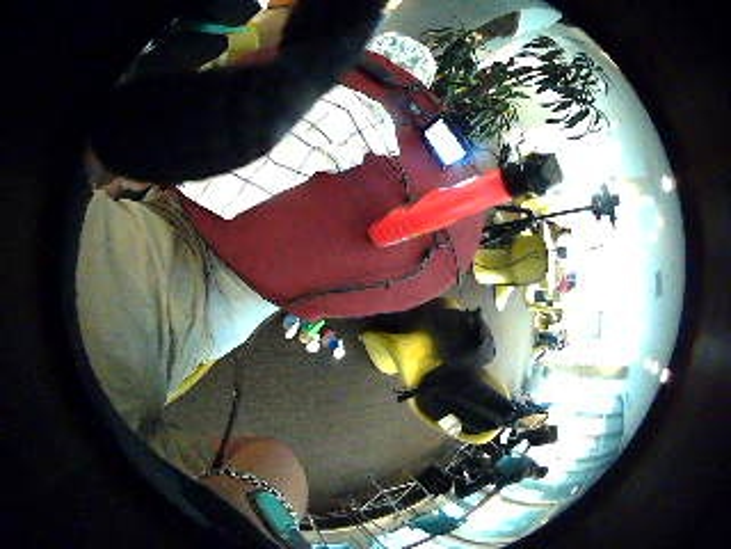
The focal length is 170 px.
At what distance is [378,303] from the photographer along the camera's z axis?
1.029ft

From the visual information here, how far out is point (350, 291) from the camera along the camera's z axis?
28.8 centimetres

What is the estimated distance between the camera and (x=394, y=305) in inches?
13.00

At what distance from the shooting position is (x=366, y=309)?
306mm

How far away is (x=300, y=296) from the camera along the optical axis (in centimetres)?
25.7

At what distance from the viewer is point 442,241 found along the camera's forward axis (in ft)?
1.22

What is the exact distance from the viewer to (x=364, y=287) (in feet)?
0.95
